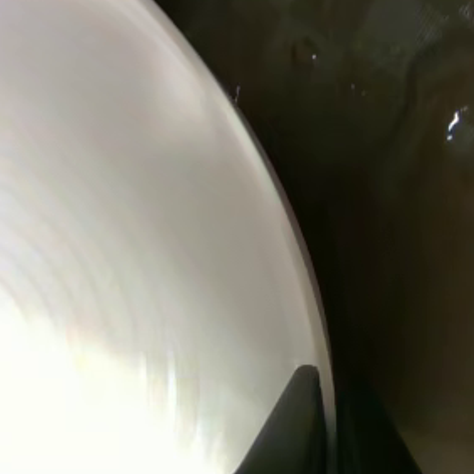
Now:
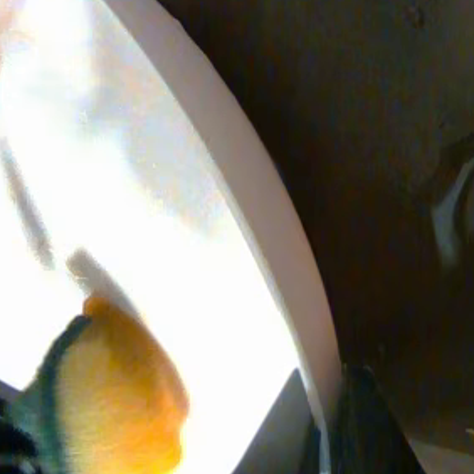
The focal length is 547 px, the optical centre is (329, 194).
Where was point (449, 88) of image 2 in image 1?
[326, 134]
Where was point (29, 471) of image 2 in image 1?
out of view
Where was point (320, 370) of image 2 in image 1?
moved
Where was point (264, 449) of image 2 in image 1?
on the gripper
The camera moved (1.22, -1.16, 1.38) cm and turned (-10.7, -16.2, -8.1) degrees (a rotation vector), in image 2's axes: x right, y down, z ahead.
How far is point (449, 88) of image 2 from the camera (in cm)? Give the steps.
Match in image 1: (326, 134)
Lens distortion: small
Corrected for the turn = (326, 134) rotated by (10.7, 16.2, 8.1) degrees = (505, 34)
Disparity in x = 505 - 449 = 56 px
Pixels from centre = 505 - 329 = 176 px
Depth = (focal length · move right - pixels from centre · move ahead) / disparity = (547 · 1.22 - 176 · 1.38) / 56 = (667.34 - 242.88) / 56 = 424.46 / 56 = 7.6 cm
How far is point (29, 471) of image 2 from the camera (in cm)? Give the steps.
Match in image 1: out of view, so can't triangulate
Estimated depth ≈ 12.5 cm
